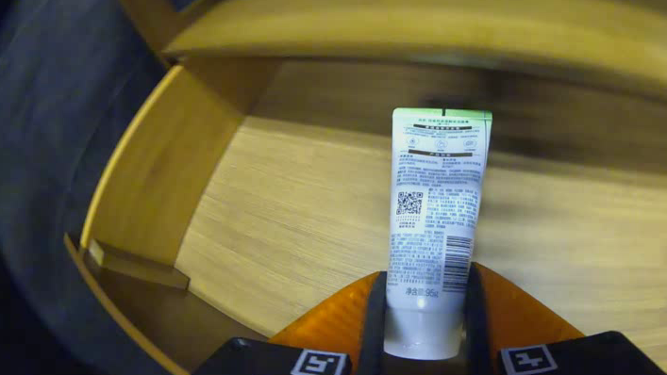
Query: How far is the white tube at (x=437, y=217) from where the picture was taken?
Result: The depth at the white tube at (x=437, y=217) is 124 millimeters.
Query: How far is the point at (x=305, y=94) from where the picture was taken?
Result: The depth at the point at (x=305, y=94) is 308 millimeters.
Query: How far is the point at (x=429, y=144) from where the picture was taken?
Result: The depth at the point at (x=429, y=144) is 123 millimeters.
